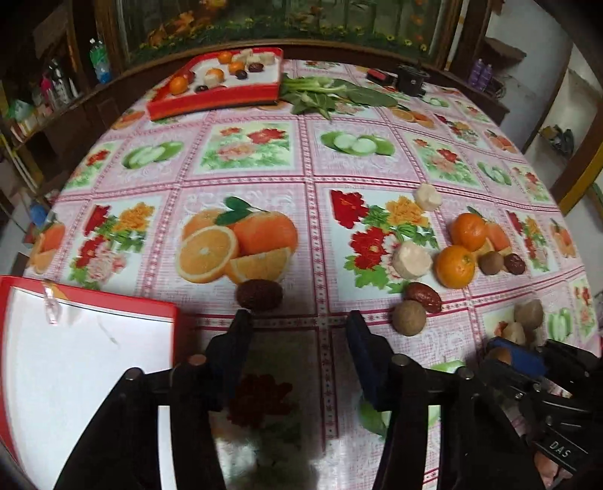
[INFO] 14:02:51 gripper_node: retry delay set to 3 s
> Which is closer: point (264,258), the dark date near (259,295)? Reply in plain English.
The dark date near (259,295) is nearer.
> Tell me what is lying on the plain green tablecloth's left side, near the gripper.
The cloth is patterned, not plain green; a red-rimmed white tray is there.
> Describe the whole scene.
A table with a patterned cloth printed with fruit and flowers holds small oranges, dark wrinkled dates and round brown and pale items. A white tray with a red rim sits at the lower left, and another red-rimmed tray at the back holds more of these items beside some leafy greens. Black gripper fingers reach in from the bottom of the view.
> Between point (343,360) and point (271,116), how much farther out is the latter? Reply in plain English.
It's 0.127 m deeper.
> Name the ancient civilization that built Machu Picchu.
Machu Picchu was built by the Inca.
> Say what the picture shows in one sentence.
Black gripper fingers reach over a table with a colourful printed cloth, where fruit and other small items lie loose and in a red-rimmed tray.
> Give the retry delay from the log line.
3 s
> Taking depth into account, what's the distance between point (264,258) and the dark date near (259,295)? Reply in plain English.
Best guess: 0.030 m.
